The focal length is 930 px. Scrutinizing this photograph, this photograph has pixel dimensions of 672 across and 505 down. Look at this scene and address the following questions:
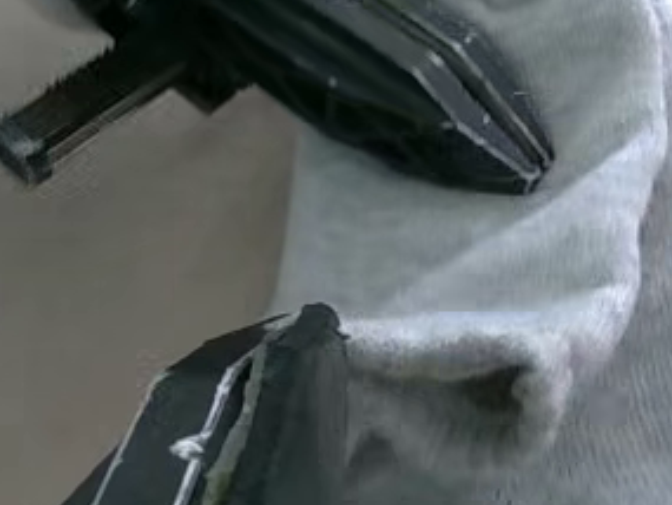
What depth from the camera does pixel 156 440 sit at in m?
0.074

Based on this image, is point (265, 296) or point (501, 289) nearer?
point (501, 289)

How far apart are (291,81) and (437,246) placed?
4.2 cm

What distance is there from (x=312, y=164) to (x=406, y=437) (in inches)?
2.84

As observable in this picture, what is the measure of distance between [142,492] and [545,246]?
0.090 m

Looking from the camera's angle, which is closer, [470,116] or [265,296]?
[470,116]

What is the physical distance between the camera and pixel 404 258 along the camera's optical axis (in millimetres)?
171

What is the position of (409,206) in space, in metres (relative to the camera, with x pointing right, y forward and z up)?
(0.014, 0.175, 0.009)

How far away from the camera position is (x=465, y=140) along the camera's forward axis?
0.159m

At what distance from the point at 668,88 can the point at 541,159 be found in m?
0.029

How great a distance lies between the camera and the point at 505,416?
13.4 centimetres

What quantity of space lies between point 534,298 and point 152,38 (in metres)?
0.099

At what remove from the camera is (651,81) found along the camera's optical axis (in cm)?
15.5

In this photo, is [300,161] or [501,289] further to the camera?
[300,161]

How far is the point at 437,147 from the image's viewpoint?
0.164 meters

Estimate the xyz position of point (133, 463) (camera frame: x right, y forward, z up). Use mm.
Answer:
(-15, 72, -16)

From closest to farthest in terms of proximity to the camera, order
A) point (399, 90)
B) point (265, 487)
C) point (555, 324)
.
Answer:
point (265, 487) → point (555, 324) → point (399, 90)

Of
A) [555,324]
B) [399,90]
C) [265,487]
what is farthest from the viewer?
[399,90]

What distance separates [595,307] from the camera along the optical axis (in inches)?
5.37

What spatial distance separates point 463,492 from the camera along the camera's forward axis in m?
0.135

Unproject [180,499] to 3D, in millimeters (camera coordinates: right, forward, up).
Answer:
(-11, 68, -17)

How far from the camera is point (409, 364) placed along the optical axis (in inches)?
5.31

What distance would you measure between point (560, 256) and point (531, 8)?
0.059 m
